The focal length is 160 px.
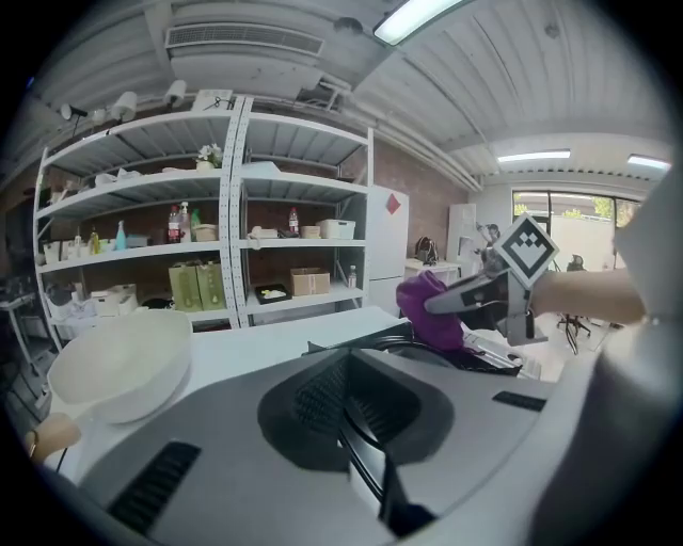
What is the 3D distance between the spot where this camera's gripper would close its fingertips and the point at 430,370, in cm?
5.5

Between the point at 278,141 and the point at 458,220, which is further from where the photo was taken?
the point at 458,220

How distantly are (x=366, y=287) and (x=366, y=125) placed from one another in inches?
76.01

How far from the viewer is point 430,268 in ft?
6.430

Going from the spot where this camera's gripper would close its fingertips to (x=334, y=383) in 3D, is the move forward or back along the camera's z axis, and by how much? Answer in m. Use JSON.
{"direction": "back", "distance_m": 0.020}

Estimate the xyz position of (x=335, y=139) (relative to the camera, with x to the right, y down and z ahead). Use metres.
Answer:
(-0.071, -1.082, 1.077)

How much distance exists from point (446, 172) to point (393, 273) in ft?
8.987

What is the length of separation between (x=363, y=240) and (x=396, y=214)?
19.72 inches

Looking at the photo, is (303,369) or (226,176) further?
(226,176)

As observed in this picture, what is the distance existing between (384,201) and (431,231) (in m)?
1.905

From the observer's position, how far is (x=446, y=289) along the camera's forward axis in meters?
0.229

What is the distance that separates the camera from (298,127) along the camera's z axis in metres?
0.893

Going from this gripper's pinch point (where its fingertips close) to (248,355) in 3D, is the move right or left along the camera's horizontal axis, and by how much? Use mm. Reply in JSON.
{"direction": "left", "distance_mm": 215}

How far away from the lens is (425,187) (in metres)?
2.510

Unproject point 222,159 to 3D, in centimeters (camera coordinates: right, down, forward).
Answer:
(-77.9, -73.0, 75.6)

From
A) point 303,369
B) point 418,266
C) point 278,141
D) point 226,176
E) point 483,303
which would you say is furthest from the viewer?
point 418,266

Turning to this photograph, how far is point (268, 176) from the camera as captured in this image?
845mm

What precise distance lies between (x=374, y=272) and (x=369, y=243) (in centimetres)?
29.7

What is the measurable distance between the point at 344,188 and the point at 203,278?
1.107m

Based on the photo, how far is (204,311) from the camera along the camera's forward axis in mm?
792

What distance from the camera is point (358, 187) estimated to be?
1138 mm

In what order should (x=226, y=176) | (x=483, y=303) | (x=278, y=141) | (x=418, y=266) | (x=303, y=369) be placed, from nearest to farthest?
(x=303, y=369) < (x=483, y=303) < (x=226, y=176) < (x=278, y=141) < (x=418, y=266)

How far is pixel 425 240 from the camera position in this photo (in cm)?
226.4

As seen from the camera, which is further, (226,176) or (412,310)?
(226,176)

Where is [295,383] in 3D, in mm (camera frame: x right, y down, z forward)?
(-23, 51, 65)

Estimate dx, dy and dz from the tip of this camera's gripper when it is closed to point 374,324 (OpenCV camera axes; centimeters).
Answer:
(8.0, 9.9, 35.1)

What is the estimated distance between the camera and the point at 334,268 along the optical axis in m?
1.852
